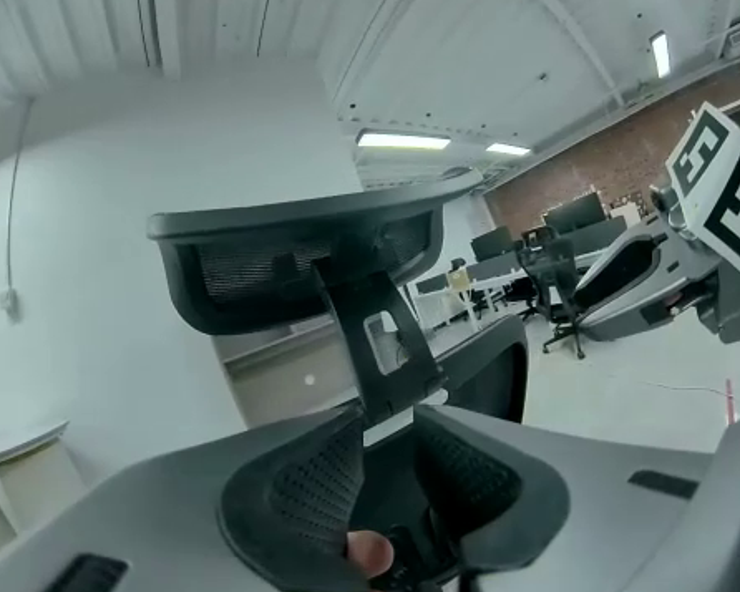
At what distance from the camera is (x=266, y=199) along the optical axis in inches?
45.03

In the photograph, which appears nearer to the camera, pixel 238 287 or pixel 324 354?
pixel 238 287

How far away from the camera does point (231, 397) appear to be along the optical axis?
93.8 cm

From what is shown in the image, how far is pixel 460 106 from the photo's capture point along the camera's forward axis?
2.445 metres

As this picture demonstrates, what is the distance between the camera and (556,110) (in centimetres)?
272.3

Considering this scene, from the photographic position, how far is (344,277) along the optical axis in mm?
204

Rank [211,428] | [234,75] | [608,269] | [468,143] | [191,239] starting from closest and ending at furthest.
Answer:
[191,239] < [608,269] < [211,428] < [234,75] < [468,143]

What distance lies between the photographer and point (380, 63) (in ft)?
5.359

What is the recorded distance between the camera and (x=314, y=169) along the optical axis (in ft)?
4.191

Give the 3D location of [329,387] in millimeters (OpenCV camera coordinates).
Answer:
(-192, 427, 1132)

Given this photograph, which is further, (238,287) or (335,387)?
(335,387)

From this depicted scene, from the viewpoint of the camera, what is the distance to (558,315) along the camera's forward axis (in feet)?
5.853

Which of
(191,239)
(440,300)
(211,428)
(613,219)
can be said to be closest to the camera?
(191,239)

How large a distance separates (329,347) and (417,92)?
8.470 ft

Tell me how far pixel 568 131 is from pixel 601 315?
590.8 centimetres

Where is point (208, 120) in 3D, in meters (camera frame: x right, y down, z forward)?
(-0.878, -0.923, 1.047)

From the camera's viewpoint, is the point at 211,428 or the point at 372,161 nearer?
the point at 211,428

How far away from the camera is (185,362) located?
895 mm

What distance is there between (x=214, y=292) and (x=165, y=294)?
0.988 m

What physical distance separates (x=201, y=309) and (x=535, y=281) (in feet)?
7.798

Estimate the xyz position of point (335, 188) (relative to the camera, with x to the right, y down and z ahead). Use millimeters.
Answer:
(-194, -597, 1317)

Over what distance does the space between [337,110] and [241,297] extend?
2581mm

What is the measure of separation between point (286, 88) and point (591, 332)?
6.153 feet
